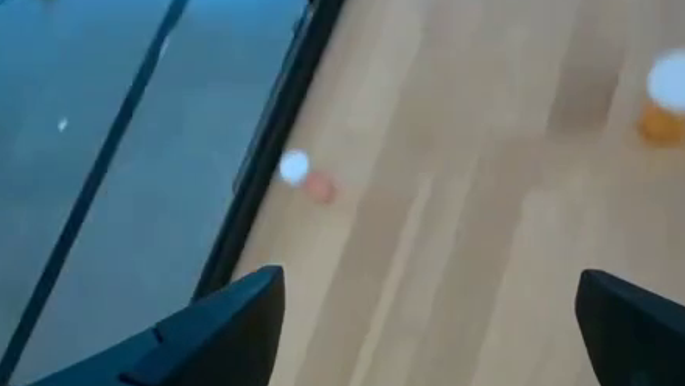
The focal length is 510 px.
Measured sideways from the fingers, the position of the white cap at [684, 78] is 196 millimeters right.
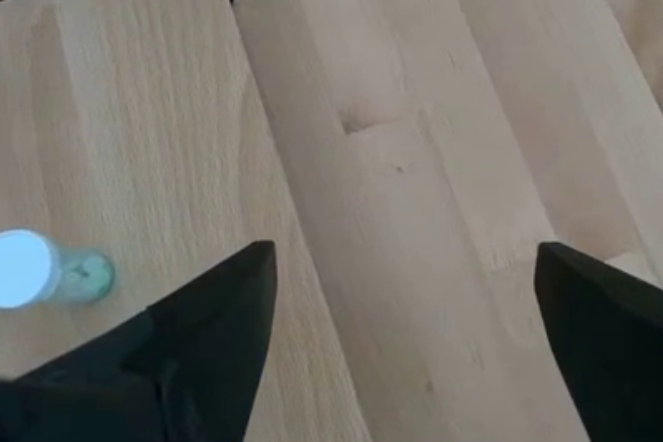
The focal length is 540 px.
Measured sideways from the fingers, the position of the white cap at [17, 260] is 130 millimeters left.
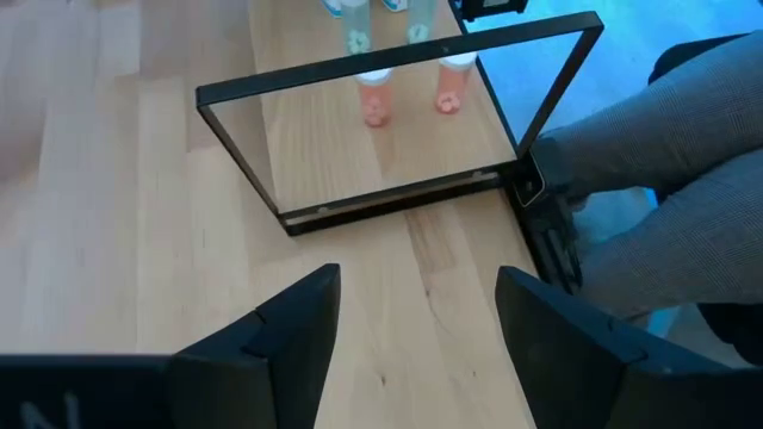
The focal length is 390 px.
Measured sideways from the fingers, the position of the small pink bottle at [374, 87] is 18 millimeters left.
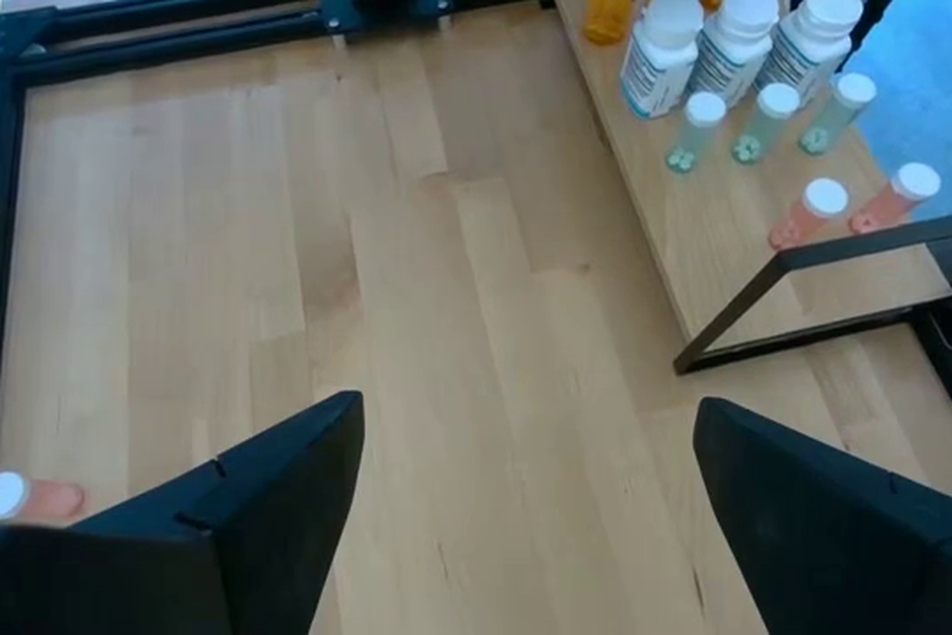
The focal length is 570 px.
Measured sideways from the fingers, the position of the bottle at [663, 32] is 119 millimeters right.
